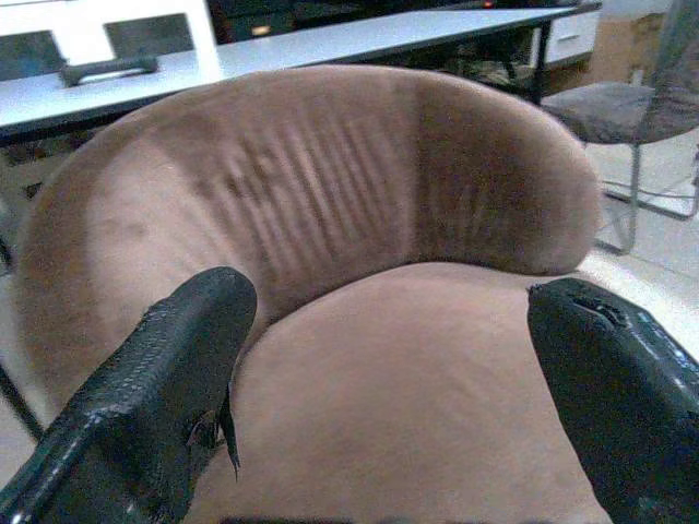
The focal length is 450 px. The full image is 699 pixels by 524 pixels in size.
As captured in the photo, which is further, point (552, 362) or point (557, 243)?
point (557, 243)

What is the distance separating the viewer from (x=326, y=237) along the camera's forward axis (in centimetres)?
77.8

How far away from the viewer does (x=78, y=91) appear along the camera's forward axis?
2.947 feet

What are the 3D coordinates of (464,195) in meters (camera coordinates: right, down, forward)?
(0.204, -0.115, 0.799)

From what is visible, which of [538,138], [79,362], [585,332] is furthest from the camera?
[538,138]

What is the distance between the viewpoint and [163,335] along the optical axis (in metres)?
0.070

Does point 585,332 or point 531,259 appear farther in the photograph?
point 531,259

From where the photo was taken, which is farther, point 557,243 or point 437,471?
point 557,243

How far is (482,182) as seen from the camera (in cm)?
78.1

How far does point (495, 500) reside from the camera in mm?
463

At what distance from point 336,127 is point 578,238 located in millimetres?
458

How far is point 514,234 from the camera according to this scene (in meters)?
0.783

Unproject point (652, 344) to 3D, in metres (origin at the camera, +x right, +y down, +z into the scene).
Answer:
(0.048, 0.013, 0.070)

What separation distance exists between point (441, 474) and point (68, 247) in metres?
0.488

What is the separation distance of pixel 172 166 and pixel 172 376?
639 mm

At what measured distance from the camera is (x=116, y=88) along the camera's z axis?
2.868 feet

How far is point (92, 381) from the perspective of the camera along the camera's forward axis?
63 millimetres

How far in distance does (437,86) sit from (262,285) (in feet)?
1.561

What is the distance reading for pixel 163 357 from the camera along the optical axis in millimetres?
66

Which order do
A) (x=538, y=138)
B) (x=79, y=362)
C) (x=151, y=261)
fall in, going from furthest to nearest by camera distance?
1. (x=538, y=138)
2. (x=151, y=261)
3. (x=79, y=362)

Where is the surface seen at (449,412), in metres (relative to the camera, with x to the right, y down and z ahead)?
(0.119, 0.185, 0.539)

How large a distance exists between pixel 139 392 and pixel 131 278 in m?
0.509

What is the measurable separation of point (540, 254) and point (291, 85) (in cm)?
52.5
